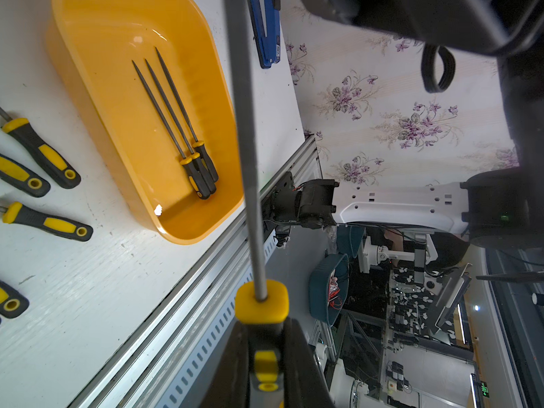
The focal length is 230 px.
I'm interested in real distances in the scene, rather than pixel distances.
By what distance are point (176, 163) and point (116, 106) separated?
9.0 centimetres

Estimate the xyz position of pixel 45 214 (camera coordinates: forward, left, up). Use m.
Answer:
(0.195, 0.195, -0.008)

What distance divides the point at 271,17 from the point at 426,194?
418mm

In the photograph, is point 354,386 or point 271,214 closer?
point 271,214

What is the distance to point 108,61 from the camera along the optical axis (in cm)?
24.0

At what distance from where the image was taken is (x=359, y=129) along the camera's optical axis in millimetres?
673

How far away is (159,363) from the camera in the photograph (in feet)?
0.983

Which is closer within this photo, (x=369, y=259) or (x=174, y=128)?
(x=174, y=128)

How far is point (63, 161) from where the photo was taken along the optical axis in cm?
20.2

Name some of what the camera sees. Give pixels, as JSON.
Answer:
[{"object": "storage box", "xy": [107, 116]}]

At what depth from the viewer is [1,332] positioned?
0.183 m

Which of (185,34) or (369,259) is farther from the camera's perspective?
(369,259)

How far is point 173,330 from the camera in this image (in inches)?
12.46

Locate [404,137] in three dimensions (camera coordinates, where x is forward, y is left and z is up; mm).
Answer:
(631, -366, 173)

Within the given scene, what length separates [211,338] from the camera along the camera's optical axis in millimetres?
372

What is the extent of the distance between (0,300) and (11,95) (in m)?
0.152

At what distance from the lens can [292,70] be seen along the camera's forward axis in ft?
2.186

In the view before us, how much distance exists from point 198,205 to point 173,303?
0.426ft
